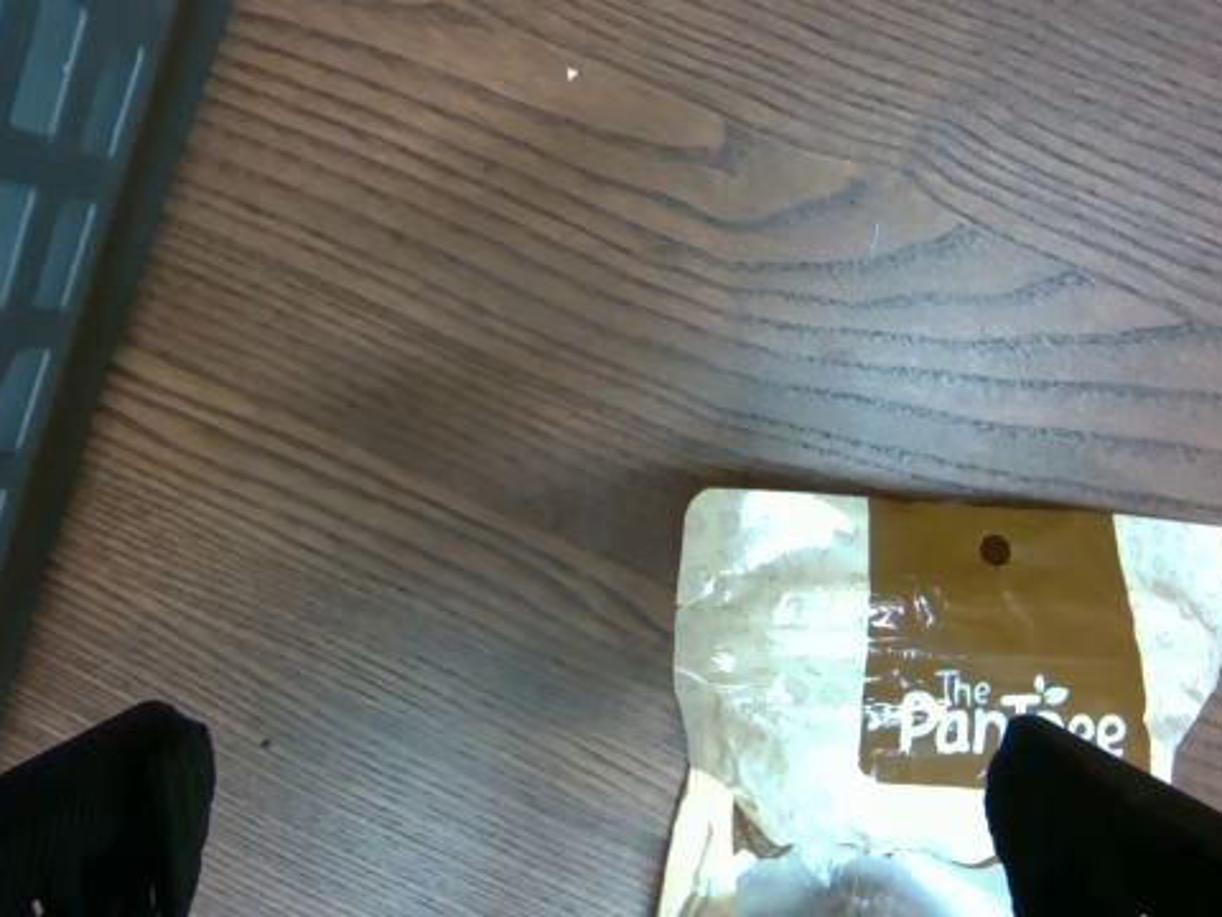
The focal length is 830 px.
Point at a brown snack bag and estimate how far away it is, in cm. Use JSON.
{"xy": [894, 622], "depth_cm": 18.8}
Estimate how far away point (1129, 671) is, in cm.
19.4
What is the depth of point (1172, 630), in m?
0.205
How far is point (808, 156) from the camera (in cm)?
22.1
